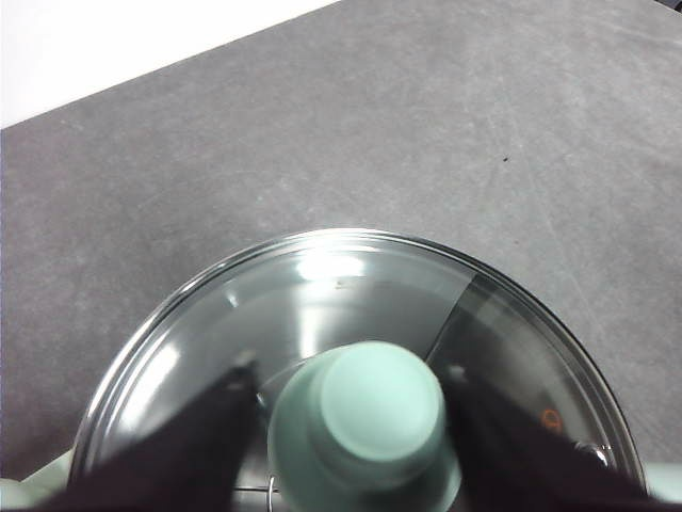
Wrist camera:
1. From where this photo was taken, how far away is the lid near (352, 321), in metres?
0.185 metres
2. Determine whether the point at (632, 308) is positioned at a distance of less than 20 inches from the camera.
yes
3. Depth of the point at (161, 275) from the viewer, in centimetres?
33.2 centimetres
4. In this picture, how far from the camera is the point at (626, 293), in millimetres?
347 millimetres
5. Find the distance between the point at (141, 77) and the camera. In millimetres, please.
455 millimetres
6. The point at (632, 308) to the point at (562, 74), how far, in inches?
10.8 inches
